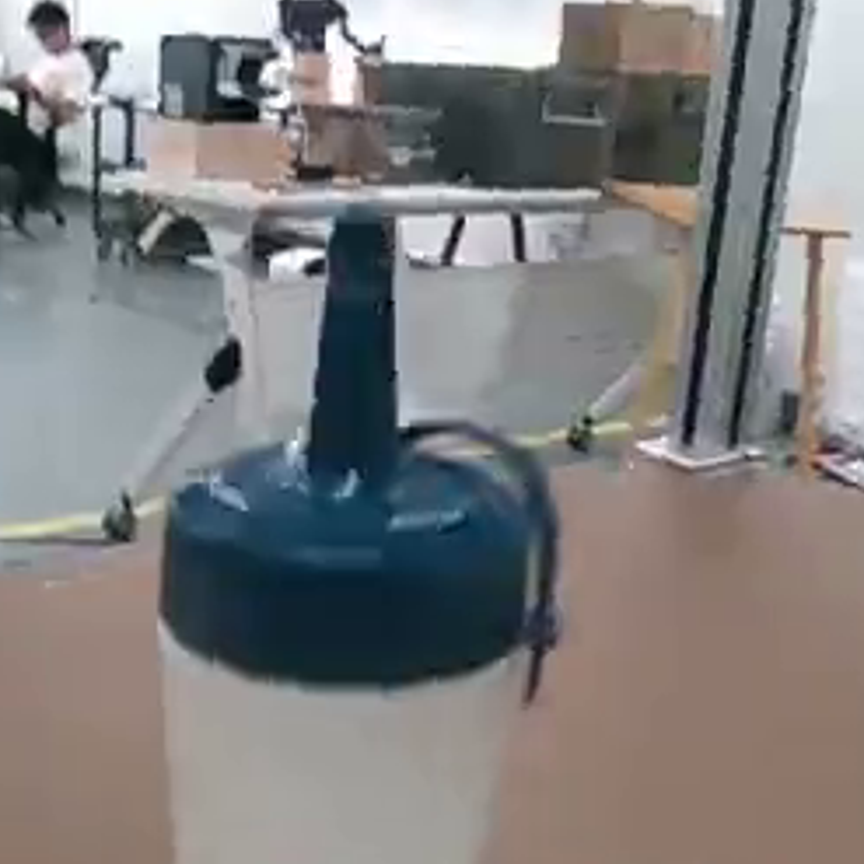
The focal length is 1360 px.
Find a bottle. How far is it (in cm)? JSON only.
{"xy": [355, 624], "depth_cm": 17.8}
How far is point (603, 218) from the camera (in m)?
3.20
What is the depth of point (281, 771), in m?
0.19
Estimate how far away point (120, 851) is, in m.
0.39
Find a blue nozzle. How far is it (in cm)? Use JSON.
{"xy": [355, 393], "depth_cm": 19.4}
